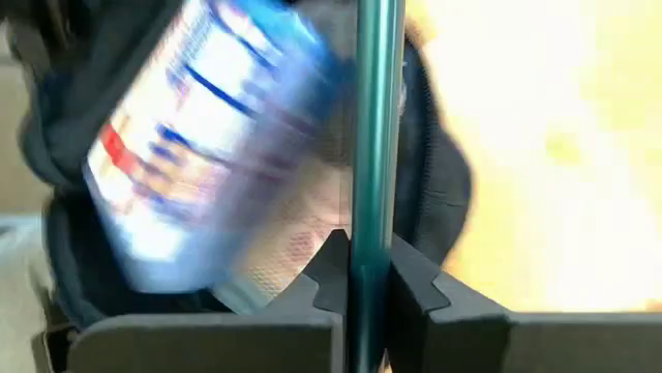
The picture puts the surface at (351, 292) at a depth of 7.7 centimetres.
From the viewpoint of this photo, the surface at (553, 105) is 18.8 centimetres away.
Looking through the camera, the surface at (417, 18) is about 22.0 centimetres away.
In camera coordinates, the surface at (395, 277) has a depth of 7.6 centimetres.
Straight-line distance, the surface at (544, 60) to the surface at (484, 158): 6.3 centimetres.
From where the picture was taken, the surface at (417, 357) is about 6.4 centimetres away.
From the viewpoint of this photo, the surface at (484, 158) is 20.3 centimetres away.
